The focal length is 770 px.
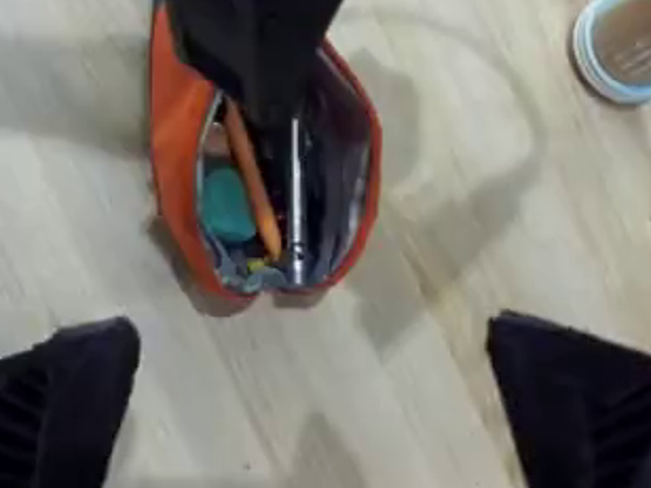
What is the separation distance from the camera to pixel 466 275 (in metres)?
0.51

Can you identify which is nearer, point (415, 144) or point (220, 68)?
point (220, 68)

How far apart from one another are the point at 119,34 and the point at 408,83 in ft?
0.62

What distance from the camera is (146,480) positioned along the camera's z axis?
42.3 centimetres

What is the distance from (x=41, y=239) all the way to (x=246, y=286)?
12.0 centimetres

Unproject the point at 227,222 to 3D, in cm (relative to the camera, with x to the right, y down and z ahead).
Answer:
(-5.5, -1.1, 42.7)

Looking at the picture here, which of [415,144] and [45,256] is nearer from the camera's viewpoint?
[45,256]

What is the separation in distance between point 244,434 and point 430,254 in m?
0.17

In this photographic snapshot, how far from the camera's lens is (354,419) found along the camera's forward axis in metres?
0.47

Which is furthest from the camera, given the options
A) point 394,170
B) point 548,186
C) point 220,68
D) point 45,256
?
point 548,186

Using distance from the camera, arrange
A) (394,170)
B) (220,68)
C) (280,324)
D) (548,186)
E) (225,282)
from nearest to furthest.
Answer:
(220,68)
(225,282)
(280,324)
(394,170)
(548,186)

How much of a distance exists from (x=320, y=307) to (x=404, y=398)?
7.8 cm

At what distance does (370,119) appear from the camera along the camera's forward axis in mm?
392

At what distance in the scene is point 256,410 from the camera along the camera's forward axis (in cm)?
45.0

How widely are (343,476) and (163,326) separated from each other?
5.51 inches

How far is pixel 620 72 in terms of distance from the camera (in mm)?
550

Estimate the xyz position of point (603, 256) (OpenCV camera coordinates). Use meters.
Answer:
(0.195, 0.009, 0.548)

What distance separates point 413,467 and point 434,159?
20.1cm

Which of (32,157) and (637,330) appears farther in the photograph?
(637,330)

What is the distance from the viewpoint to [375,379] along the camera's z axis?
47.7 centimetres

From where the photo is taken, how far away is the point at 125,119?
46.0cm

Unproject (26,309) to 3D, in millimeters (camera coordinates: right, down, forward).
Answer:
(-165, 36, 421)

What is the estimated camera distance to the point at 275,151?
44.5cm
